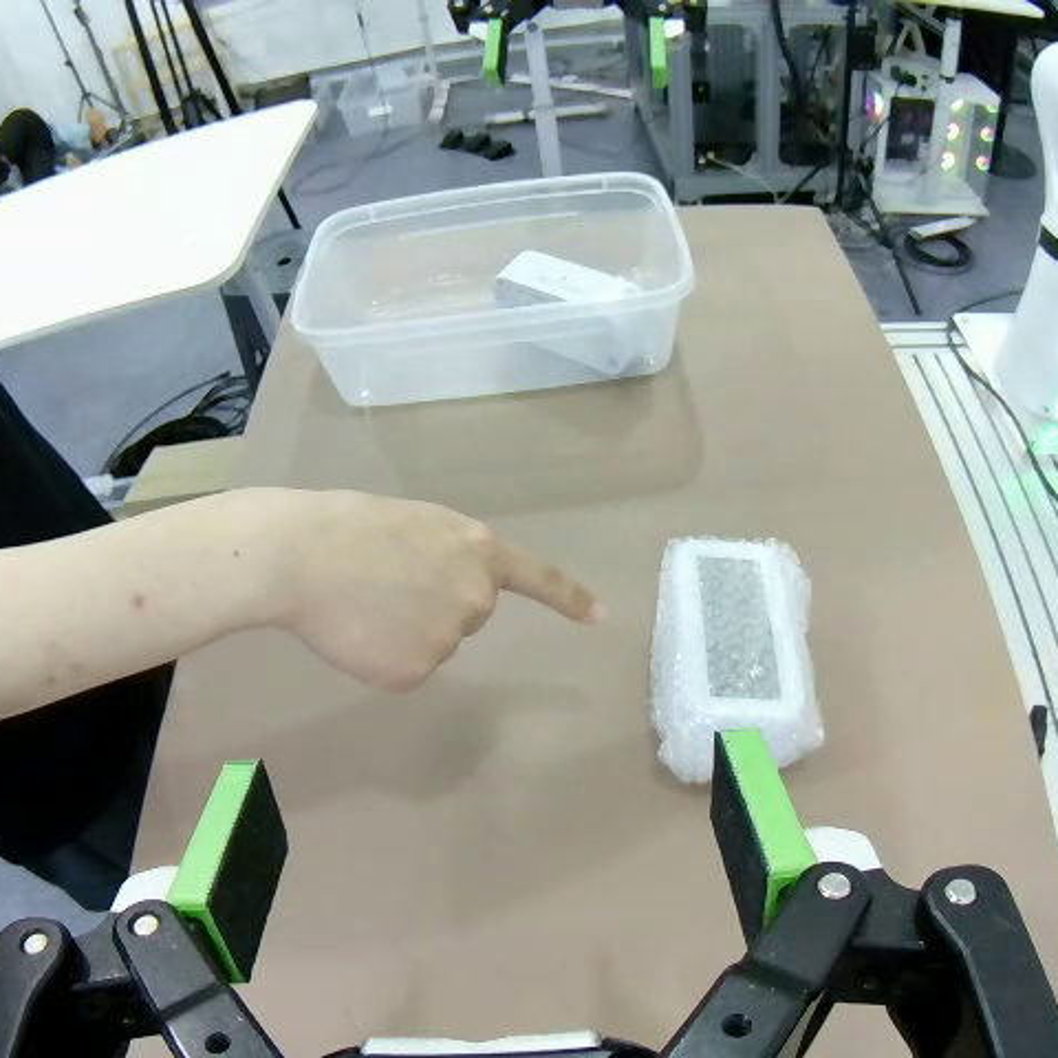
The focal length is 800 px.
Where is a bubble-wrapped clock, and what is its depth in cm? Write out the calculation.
Location: (735, 655)
Edges: (650, 664), (810, 649)
Size in pixels = √((810 − 650)² + (664 − 649)²) = 161 px
True size ≈ 9.5 cm
Distance = focal length × true size / size in pixels = 800 × 9.5 / 161 = 47.2 cm
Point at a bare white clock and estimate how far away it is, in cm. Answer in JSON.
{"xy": [563, 287], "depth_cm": 65.3}
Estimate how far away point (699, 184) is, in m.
2.323
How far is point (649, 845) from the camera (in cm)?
44.0
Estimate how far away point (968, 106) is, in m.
2.051
